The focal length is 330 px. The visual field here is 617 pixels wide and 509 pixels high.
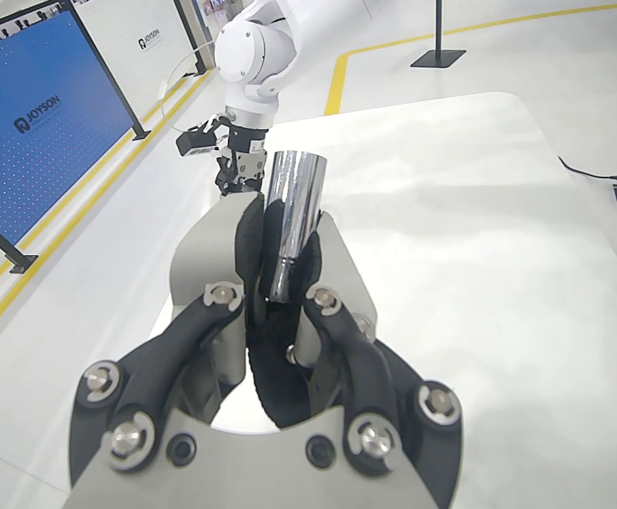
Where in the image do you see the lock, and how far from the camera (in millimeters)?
(292,210), 114 millimeters

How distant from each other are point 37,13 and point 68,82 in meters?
0.457

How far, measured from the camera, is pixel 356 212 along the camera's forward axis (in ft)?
1.826

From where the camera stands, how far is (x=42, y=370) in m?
1.200

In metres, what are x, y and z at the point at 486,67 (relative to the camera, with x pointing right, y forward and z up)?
(1.142, 2.115, 1.195)

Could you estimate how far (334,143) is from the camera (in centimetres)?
71.1

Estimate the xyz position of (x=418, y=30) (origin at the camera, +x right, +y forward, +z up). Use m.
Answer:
(0.992, 2.824, 1.977)

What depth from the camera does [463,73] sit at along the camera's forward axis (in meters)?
2.130

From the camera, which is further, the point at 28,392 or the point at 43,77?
the point at 43,77

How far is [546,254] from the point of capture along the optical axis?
44.2 cm

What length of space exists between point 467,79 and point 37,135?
9.060 feet

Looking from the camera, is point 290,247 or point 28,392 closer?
point 290,247

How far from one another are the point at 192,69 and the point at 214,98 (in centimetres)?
101.3

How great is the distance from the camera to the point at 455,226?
0.499m

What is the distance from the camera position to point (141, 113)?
273.8 centimetres

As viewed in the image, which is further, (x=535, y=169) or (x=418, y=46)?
(x=418, y=46)

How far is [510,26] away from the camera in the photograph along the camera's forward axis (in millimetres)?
2449

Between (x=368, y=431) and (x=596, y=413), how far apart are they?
14.79 inches
